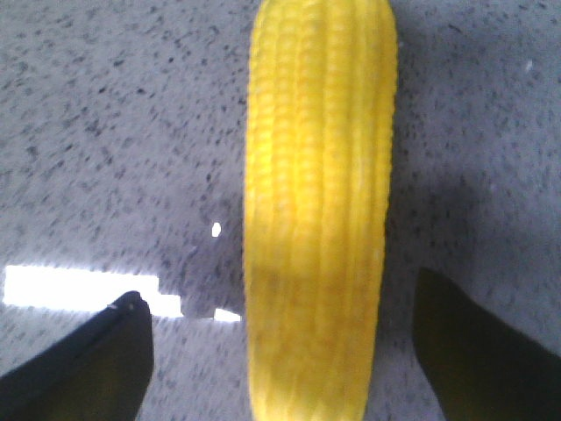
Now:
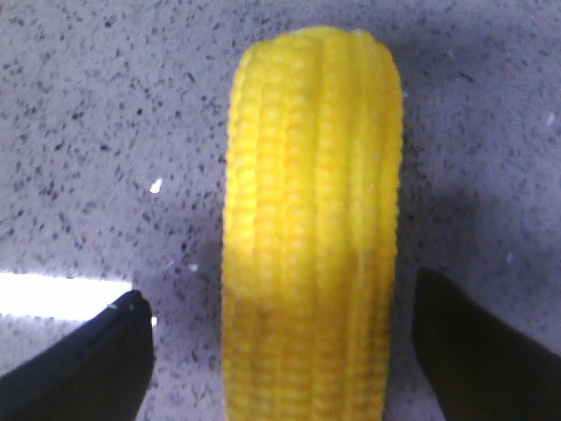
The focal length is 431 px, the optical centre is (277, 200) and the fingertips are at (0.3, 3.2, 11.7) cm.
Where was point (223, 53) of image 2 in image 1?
[244, 9]
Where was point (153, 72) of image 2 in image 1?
[183, 26]
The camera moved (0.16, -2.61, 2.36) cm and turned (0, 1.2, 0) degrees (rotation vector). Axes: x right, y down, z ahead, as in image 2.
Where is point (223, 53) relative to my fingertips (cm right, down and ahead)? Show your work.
Match in image 1: (244, 9)
Lens distortion: small
With the camera's turn undone = (244, 9) rotated by (0, -1.2, 0) degrees = (235, 9)
Parallax in y = 9 - 53 = -44 px
Pixels from centre = 9 - 200 = -191 px
Depth = (focal length * move down - pixels from centre * move ahead) / parallax = (431 * (-2.61) - (-191) * 2.36) / (-44) = (-1124.91 - (-450.76)) / (-44) = -674.15 / (-44) = 15.3 cm
Right of the camera = (x - centre x) * depth / focal length = (223 - 277) * 15.3 / 431 = -1.9 cm
Down from the camera = (y - centre y) * depth / focal length = (53 - 200) * 15.3 / 431 = -5.2 cm
Offset = (right, down, depth) - fingertips = (-1.9, -5.2, 15.3) - (0.3, 3.2, 11.7) = (-2.2, -8.4, 3.6) cm
Would the fingertips close on that exact spot? no
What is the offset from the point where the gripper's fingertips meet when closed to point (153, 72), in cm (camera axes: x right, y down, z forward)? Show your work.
Match in image 1: (183, 26)
Lens distortion: small
With the camera's turn undone = (183, 26) rotated by (0, -1.2, 0) degrees = (173, 25)
Parallax in y = 25 - 72 = -47 px
Pixels from centre = 25 - 200 = -175 px
Depth = (focal length * move down - pixels from centre * move ahead) / parallax = (431 * (-2.61) - (-175) * 2.36) / (-47) = (-1124.91 - (-413)) / (-47) = -711.91 / (-47) = 15.1 cm
Right of the camera = (x - centre x) * depth / focal length = (153 - 277) * 15.1 / 431 = -4.3 cm
Down from the camera = (y - centre y) * depth / focal length = (72 - 200) * 15.1 / 431 = -4.5 cm
Offset = (right, down, depth) - fingertips = (-4.3, -4.5, 15.1) - (0.3, 3.2, 11.7) = (-4.6, -7.7, 3.4) cm
Would the fingertips close on that exact spot? no
